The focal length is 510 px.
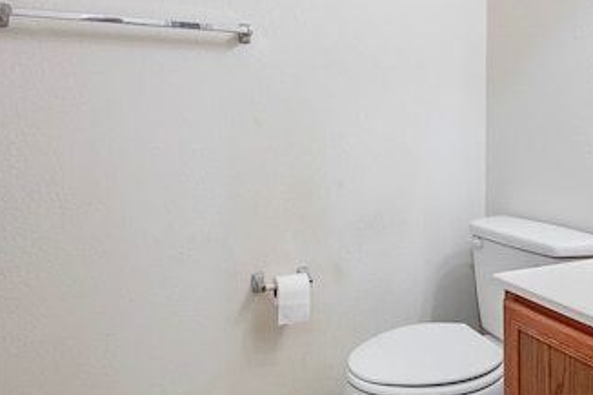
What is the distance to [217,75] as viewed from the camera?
1.49 m

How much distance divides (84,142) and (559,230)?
1.33 metres

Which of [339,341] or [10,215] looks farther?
[339,341]

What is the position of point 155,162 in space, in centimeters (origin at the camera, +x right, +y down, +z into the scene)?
(-38, -10, 148)

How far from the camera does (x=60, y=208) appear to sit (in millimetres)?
1431

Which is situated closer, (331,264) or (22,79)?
(22,79)

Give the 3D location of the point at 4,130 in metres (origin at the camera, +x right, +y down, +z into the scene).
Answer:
(-0.71, -0.18, 1.37)

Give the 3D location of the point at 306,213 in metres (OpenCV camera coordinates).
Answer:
(0.04, 0.04, 1.62)

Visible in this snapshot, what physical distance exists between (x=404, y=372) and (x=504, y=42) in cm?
112

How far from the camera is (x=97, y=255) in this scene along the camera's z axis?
148cm

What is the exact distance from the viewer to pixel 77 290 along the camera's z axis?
58.1 inches

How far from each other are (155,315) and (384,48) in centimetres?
107

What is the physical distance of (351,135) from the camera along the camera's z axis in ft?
5.35

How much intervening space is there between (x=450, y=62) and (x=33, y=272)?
140 cm

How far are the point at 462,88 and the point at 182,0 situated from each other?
3.21ft

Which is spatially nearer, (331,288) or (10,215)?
(10,215)

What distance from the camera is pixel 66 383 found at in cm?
150

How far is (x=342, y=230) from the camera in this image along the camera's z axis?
5.46ft

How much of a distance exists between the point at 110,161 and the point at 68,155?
99 millimetres

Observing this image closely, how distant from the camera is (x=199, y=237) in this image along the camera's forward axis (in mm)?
1537

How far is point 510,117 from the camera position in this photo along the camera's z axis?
1646 millimetres
